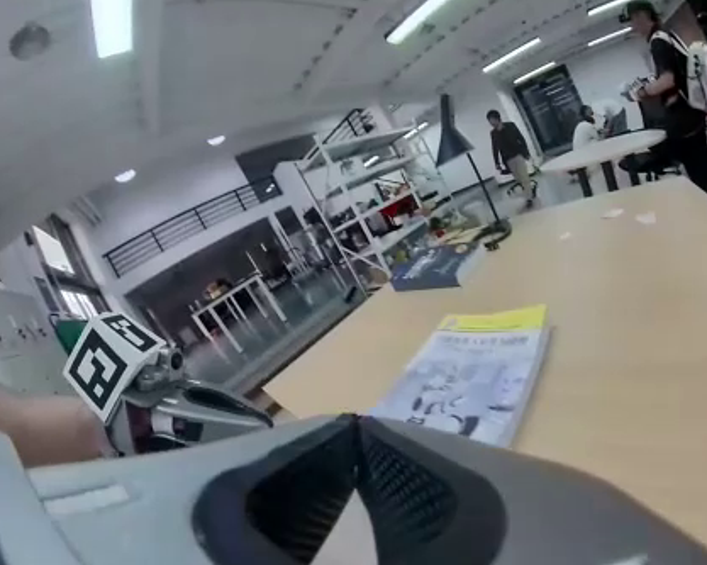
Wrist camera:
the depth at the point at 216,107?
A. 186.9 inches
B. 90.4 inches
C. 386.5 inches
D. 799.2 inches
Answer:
B
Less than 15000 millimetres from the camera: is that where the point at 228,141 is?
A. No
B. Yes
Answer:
B
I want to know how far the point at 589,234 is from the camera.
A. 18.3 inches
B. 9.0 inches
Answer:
A
